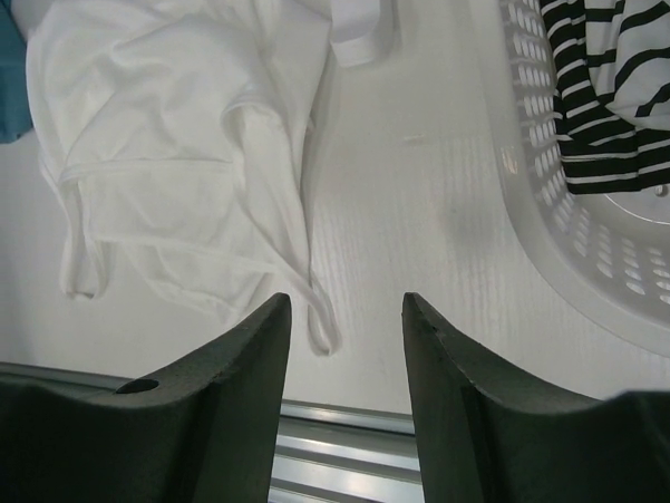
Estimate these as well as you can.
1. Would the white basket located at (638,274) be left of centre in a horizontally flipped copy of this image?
Yes.
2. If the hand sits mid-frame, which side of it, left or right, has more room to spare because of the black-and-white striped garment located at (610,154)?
Left.
